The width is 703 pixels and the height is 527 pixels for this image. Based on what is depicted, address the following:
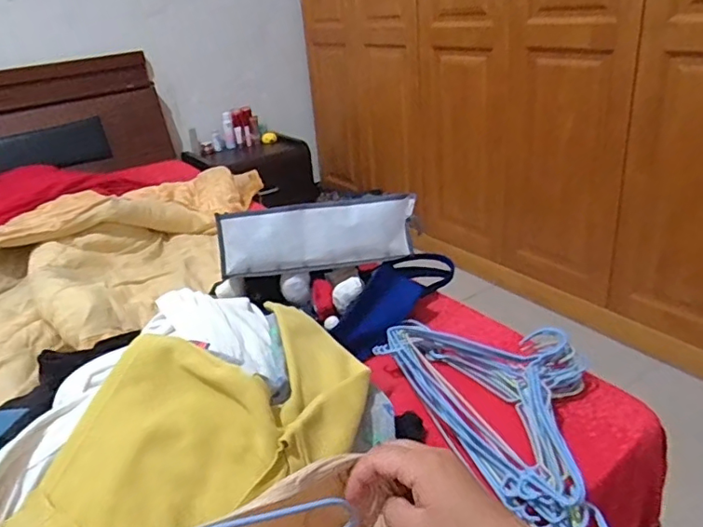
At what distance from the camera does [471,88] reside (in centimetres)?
194.9

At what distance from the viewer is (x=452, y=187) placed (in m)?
2.187

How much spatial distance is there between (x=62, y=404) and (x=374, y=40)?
210.5 centimetres

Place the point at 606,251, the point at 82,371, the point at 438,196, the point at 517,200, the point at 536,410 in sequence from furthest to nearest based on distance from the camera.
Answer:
the point at 438,196
the point at 517,200
the point at 606,251
the point at 536,410
the point at 82,371

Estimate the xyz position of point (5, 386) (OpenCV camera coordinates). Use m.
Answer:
(-0.565, 0.201, 0.867)

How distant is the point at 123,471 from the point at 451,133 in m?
1.837

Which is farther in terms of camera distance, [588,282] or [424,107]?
[424,107]

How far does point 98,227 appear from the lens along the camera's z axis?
1.295 meters

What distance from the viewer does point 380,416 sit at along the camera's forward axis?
2.022ft

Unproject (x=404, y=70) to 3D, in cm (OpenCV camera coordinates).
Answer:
(21.5, -78.6, 220.1)

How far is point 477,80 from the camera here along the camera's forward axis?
1.912 metres

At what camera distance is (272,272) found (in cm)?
98.1

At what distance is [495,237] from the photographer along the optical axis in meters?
2.110

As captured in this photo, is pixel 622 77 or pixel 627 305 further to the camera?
pixel 627 305

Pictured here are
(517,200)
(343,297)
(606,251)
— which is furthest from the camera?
(517,200)

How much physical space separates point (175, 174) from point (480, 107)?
3.770 feet

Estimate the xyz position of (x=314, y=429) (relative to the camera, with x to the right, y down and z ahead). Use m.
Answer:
(-0.037, 0.163, 0.546)

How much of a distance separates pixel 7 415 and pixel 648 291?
5.530 ft

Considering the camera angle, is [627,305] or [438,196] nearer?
[627,305]

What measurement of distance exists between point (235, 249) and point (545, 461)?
579 millimetres

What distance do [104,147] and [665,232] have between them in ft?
6.824

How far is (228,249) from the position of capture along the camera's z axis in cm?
96.2

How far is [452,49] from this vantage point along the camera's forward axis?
1964 mm
